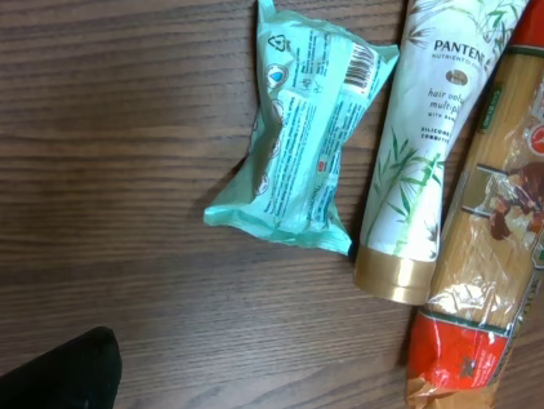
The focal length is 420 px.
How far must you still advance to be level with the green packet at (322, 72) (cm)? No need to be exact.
15

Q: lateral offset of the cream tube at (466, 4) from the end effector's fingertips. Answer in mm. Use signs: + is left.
-76

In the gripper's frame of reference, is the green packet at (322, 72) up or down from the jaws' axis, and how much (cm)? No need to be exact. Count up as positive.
4

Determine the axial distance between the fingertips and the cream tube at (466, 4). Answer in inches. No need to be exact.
7

